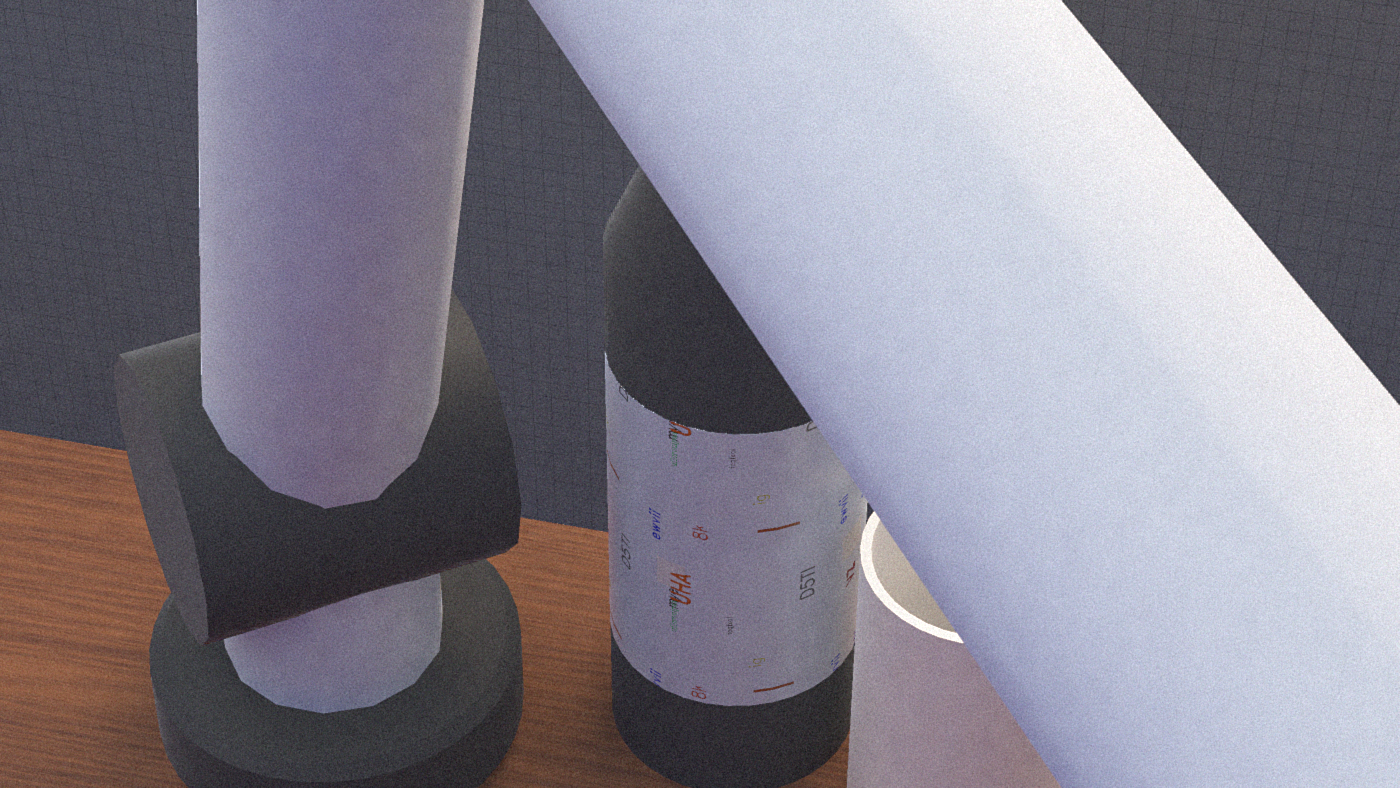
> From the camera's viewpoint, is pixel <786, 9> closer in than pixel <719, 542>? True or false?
true
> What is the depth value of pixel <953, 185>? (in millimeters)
427
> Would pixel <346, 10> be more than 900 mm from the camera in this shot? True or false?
false
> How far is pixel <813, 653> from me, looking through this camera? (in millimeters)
930
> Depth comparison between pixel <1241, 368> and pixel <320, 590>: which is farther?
pixel <320, 590>
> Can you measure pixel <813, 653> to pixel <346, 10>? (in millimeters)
313
